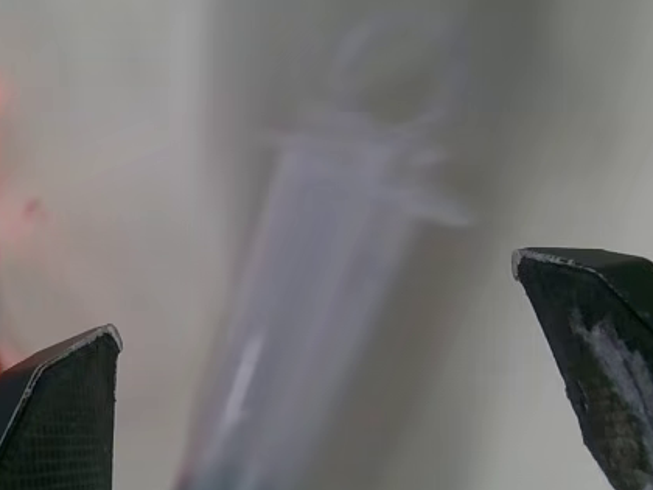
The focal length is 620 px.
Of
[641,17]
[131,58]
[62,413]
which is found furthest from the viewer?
[131,58]

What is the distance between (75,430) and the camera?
79mm

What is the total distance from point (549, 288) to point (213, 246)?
98 millimetres

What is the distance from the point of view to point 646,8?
0.130 meters

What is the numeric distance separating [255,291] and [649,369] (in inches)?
4.15

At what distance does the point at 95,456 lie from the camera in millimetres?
83

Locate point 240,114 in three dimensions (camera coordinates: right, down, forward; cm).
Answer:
(-2.3, -3.5, 16.5)

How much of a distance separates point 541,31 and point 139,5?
0.111 m

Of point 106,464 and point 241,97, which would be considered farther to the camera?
point 241,97

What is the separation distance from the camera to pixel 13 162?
206 mm

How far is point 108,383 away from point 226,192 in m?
0.081

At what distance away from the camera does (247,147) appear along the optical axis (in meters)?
0.164

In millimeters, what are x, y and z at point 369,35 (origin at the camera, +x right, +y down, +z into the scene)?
(10, -49, 149)

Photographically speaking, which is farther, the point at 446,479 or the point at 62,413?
the point at 446,479

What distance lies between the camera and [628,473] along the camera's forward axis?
0.078 m

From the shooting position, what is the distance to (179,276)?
0.176 meters

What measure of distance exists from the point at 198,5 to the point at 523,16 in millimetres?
85

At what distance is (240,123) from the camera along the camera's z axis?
165 millimetres

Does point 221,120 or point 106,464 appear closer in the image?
point 106,464

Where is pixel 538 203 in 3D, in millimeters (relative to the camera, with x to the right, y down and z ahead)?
(44, -8, 134)

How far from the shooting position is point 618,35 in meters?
0.132

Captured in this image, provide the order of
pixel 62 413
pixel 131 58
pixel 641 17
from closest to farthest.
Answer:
pixel 62 413 → pixel 641 17 → pixel 131 58

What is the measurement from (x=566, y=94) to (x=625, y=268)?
0.064 meters
